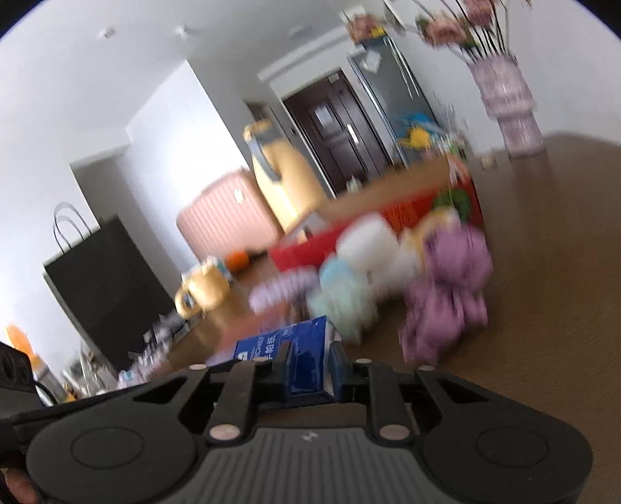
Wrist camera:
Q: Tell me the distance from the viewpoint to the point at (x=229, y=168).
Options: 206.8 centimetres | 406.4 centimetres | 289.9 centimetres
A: 289.9 centimetres
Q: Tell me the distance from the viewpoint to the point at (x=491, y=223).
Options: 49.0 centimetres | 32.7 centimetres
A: 32.7 centimetres
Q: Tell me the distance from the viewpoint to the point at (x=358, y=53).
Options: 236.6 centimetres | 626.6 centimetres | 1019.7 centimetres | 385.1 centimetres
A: 236.6 centimetres
